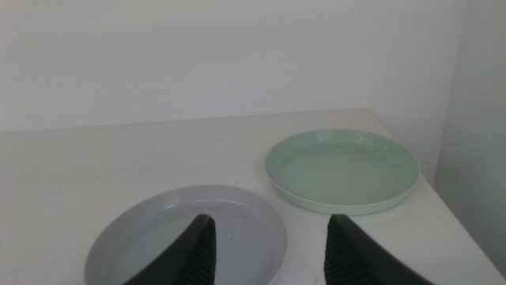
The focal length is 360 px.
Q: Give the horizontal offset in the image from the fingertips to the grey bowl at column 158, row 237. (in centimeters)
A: Roughly 10.2 cm left for the grey bowl at column 158, row 237.
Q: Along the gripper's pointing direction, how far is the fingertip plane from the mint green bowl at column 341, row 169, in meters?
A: Estimated 0.325 m.
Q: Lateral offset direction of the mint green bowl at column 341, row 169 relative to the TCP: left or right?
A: Right for the mint green bowl at column 341, row 169.
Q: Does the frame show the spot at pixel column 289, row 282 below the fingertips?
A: Yep.
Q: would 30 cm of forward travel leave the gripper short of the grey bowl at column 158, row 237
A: Nope
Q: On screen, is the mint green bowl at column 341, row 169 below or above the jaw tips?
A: The mint green bowl at column 341, row 169 appears above the jaw tips in the frame.
